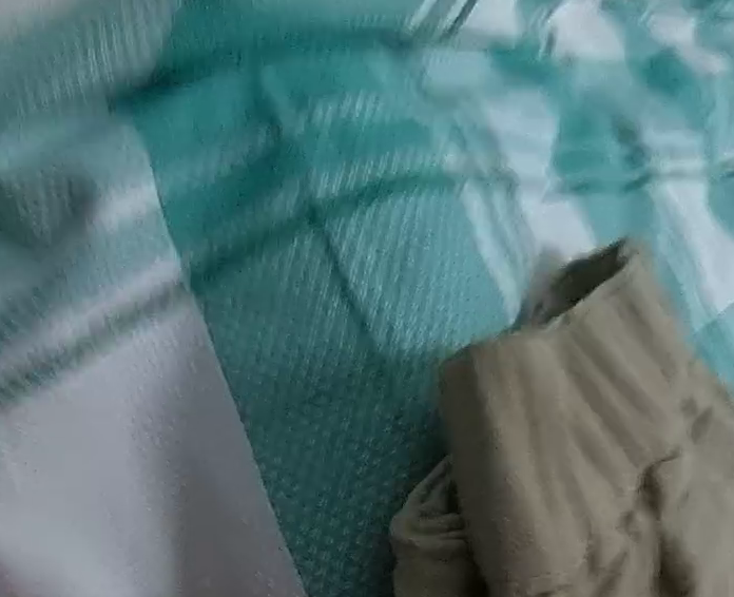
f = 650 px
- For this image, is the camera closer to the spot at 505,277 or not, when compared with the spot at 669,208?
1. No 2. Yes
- 2
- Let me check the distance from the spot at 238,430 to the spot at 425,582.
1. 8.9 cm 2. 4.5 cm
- 2
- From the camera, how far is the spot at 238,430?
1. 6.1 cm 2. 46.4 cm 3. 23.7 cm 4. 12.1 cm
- 4
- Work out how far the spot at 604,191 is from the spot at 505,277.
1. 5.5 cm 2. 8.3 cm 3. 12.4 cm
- 3
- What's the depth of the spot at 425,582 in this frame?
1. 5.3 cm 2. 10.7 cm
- 2
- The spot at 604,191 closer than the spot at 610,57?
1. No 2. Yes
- 2
